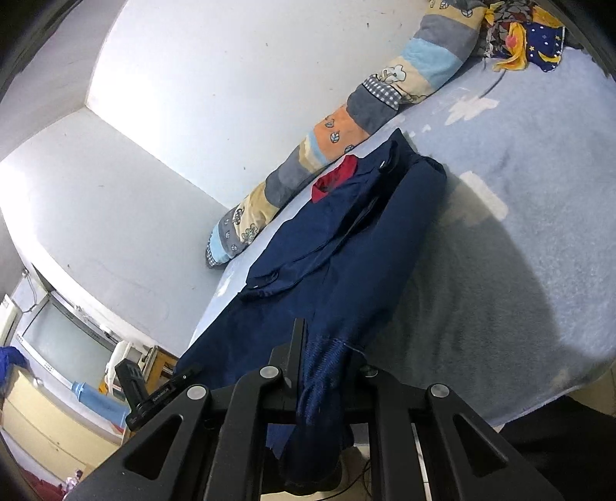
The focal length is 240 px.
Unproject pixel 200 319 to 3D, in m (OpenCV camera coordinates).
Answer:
(-0.564, 0.285, 1.072)

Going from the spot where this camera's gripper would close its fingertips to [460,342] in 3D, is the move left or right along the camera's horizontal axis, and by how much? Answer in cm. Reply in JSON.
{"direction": "right", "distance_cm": 12.1}

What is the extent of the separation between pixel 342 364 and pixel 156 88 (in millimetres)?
1688

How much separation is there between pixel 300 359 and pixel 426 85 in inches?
28.41

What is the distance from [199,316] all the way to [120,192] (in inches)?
35.19

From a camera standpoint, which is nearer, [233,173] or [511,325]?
[511,325]

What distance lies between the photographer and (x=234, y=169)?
136.3cm

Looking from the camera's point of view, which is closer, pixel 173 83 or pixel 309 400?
pixel 309 400

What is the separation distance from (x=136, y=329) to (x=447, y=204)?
1209 mm

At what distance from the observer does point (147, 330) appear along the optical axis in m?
0.886

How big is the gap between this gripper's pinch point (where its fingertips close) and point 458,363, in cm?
12.7

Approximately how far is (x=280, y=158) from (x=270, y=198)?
0.525 metres

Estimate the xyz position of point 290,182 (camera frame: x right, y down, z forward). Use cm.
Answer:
(-8.5, -29.3, 84.2)

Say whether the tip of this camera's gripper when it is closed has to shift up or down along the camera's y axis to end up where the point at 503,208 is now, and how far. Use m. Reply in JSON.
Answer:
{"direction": "up", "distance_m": 0.092}

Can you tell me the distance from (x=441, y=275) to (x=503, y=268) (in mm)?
68

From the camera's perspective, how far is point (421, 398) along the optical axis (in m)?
0.064

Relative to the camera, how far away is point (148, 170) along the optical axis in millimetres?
1202

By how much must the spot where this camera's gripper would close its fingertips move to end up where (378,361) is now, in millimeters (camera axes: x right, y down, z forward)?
(64, 63, 88)

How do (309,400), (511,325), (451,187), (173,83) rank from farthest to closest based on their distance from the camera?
(173,83), (451,187), (511,325), (309,400)

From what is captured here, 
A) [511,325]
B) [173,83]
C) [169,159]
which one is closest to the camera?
[511,325]

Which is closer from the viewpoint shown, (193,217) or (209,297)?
(209,297)

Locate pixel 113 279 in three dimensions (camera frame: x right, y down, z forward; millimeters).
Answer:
(-977, 85, 854)

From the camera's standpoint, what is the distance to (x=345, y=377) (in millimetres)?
78

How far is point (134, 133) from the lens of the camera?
111.3cm

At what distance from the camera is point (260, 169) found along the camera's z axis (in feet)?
4.458

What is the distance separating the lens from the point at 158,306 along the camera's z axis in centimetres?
97.1

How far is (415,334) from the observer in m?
0.204
